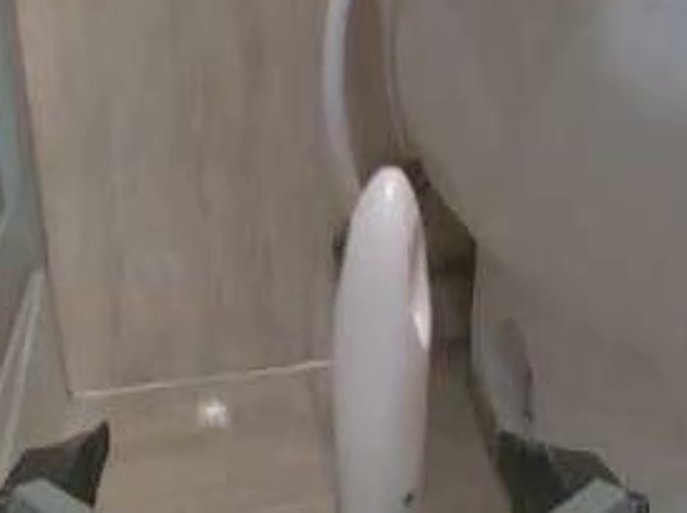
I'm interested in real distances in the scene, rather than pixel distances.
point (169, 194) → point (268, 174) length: 9.8 cm.
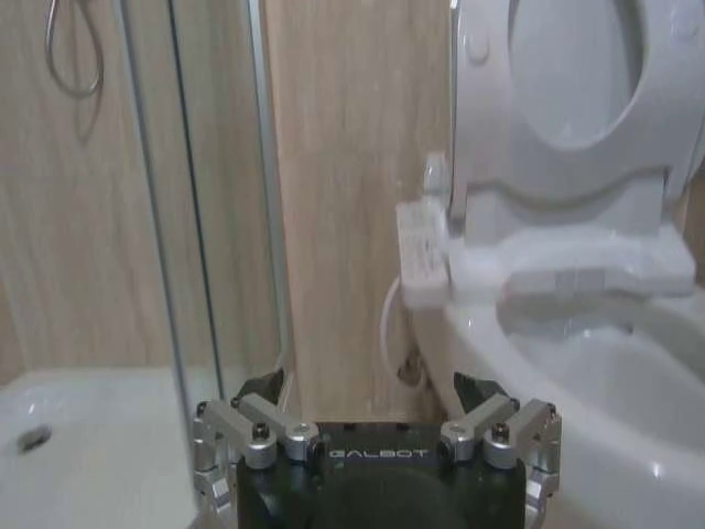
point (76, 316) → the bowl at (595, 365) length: 130.3 cm.
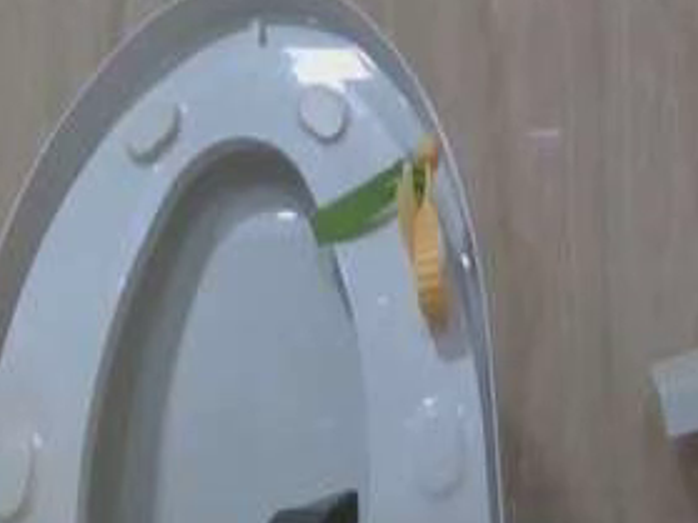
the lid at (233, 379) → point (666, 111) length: 50.3 cm.
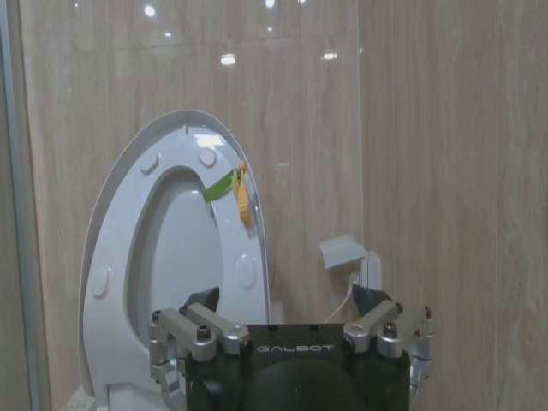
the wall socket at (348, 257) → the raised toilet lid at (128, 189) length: 57.0 cm.
